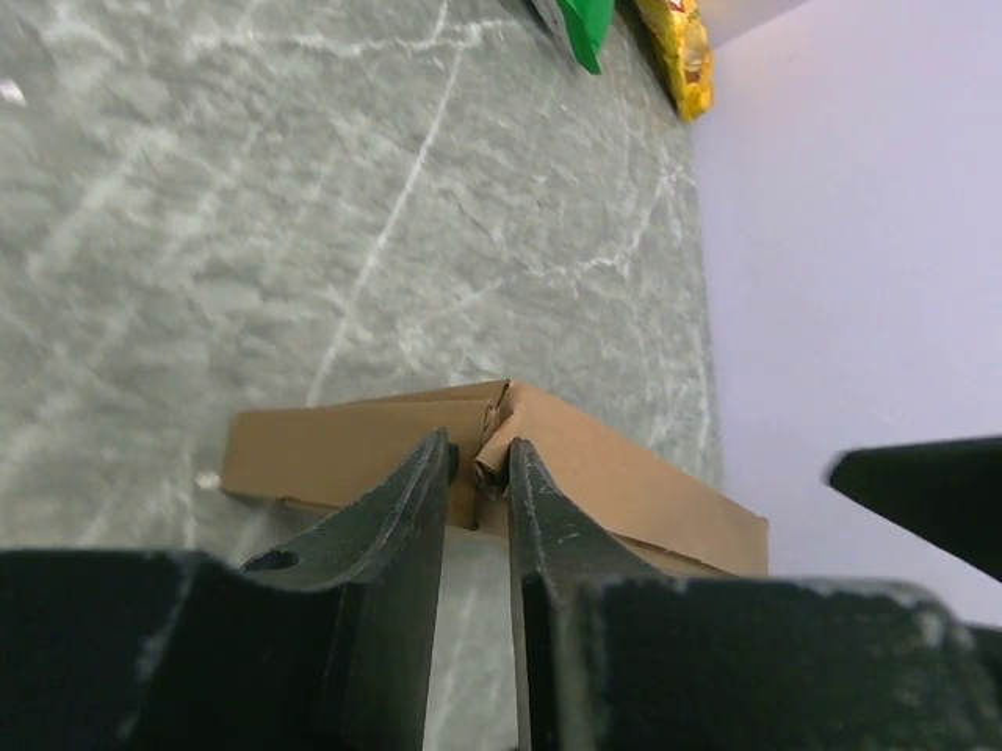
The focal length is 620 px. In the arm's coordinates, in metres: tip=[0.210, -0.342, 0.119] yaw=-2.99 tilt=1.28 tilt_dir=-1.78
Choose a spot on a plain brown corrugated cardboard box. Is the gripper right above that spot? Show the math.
Plain brown corrugated cardboard box: pixel (321, 454)
Going straight down, the gripper lands at: (368, 461)
Gap right in the image ≈ -0.003 m
Gap up in the image ≈ 0.002 m
Image right, in the arm's axes = (cos(yaw), sin(yaw)) = (cos(-2.99), sin(-2.99)) = (-0.989, -0.151)
Image up, in the arm's axes = (-sin(yaw), cos(yaw)) = (0.151, -0.989)
Move = gap right × image right + gap up × image up = -0.003 × (-0.989, -0.151) + 0.002 × (0.151, -0.989) = (0.003, -0.002) m
Target = tip + move = (0.210, -0.342) + (0.003, -0.002) = (0.213, -0.344) m
Distance to move = √(0.003² + (-0.002)²) = 0.004 m
Lined up (within 0.02 m)? 0.004 < 0.02, so yes
